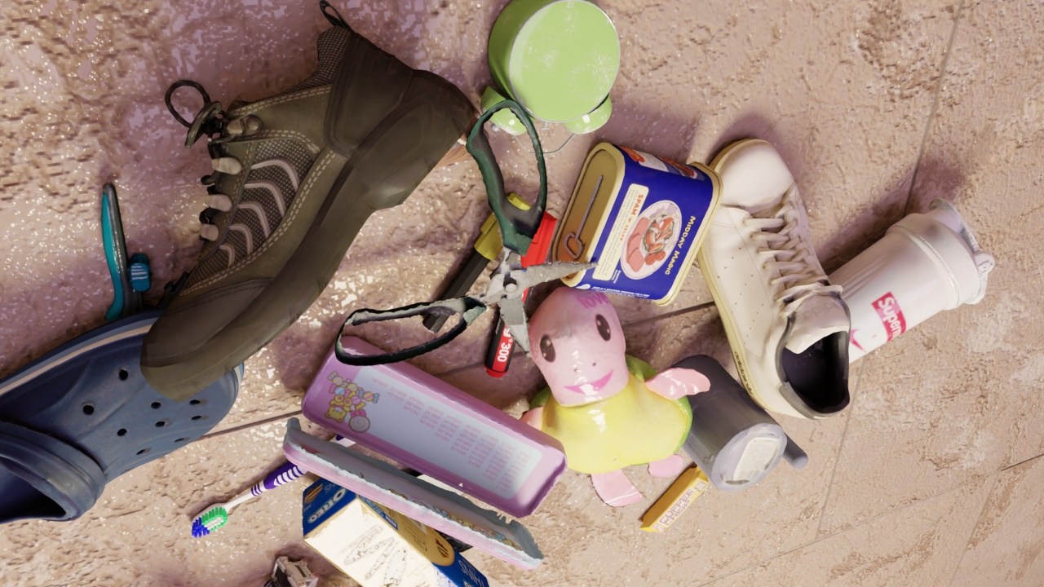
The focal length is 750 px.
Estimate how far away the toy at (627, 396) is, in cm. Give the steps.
Edges: (529, 338), (684, 463)
True span across the line of sight: about 17.2 cm
Span in pixels = sqrt((684 - 529)^2 + (463 - 338)^2) = 199 px
Distance = focal length * true span / span in pixels = 750 * 17.2 / 199 = 64.8 cm
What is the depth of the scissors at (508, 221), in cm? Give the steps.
Edges: (520, 105), (349, 365)
True span across the line of sight: about 21.5 cm
Span in pixels = sqrt((520 - 349)^2 + (365 - 105)^2) = 311 px
Distance = focal length * true span / span in pixels = 750 * 21.5 / 311 = 51.8 cm
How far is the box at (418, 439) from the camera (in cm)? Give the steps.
Edges: (305, 393), (542, 500)
True span across the line of sight: about 19.5 cm
Span in pixels = sqrt((542 - 305)^2 + (500 - 393)^2) = 260 px
Distance = focal length * true span / span in pixels = 750 * 19.5 / 260 = 56.2 cm
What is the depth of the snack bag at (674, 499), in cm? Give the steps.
Edges: (703, 471), (644, 530)
True span across the line of sight: about 9.0 cm
Span in pixels = sqrt((703 - 644)^2 + (530 - 471)^2) = 83 px
Distance = focal length * true span / span in pixels = 750 * 9.0 / 83 = 81.3 cm
